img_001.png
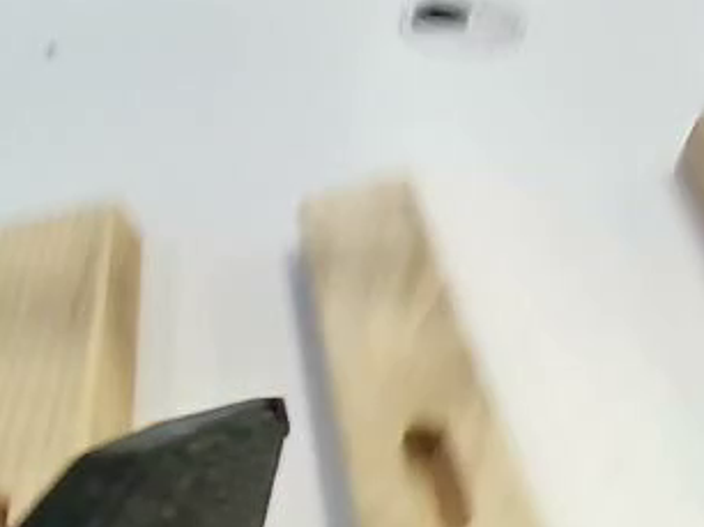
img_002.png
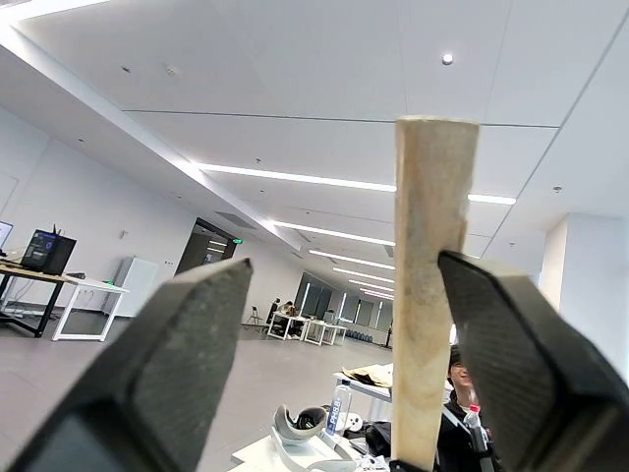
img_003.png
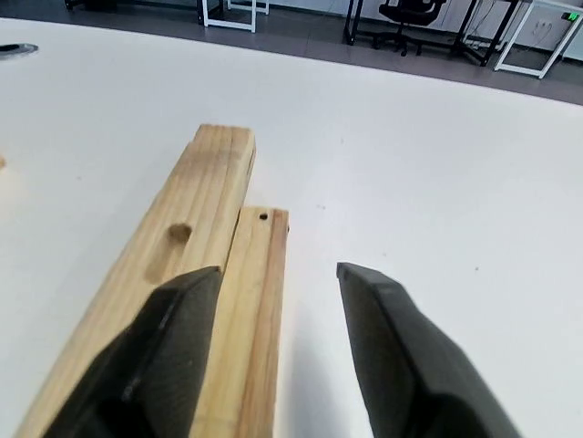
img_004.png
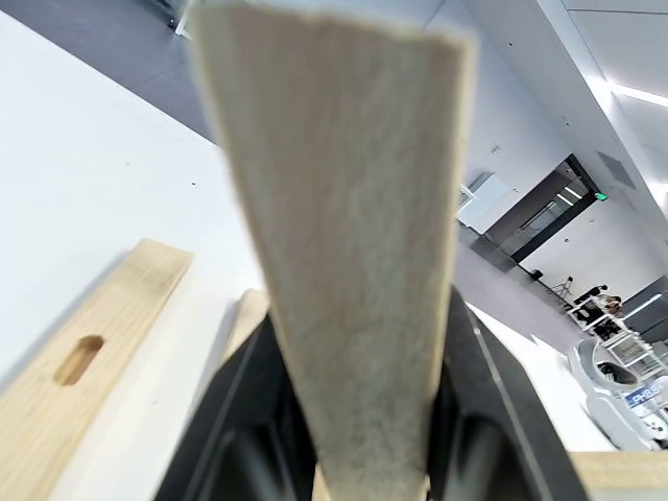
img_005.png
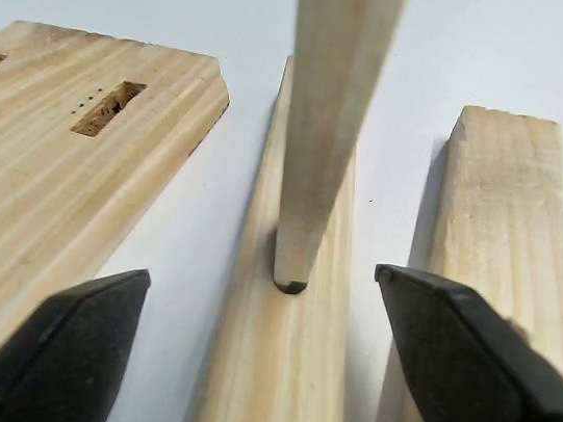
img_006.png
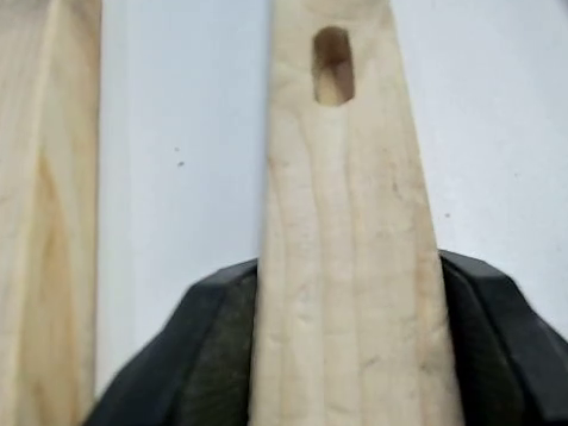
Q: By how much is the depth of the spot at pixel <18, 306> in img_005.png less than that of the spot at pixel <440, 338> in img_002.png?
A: 2.4 centimetres.
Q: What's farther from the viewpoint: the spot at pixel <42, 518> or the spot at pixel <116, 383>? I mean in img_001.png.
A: The spot at pixel <116, 383>.
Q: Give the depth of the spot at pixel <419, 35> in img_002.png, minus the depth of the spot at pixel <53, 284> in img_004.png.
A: 145.4 centimetres.
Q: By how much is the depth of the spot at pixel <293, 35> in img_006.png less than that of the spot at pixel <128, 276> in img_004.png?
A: 11.5 centimetres.
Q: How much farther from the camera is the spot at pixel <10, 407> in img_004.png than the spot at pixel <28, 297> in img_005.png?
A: 3.9 centimetres.
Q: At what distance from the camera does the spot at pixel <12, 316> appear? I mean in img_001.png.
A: ~21.1 centimetres.
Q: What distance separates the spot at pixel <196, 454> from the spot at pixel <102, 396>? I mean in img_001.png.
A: ~12.7 centimetres.
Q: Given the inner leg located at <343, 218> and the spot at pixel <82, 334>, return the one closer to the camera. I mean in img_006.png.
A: The inner leg located at <343, 218>.
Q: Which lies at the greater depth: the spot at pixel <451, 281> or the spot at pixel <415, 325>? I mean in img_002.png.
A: The spot at pixel <415, 325>.
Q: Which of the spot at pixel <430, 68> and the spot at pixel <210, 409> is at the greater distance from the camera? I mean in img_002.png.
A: The spot at pixel <430, 68>.
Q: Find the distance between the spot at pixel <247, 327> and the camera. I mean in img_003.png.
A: ~10.3 centimetres.
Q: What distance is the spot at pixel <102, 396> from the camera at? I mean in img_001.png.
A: ~19.2 centimetres.
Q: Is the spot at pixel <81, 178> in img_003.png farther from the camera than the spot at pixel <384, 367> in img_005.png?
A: Yes.
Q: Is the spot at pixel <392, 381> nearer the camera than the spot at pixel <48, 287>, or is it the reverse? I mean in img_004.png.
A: The spot at pixel <392, 381>.
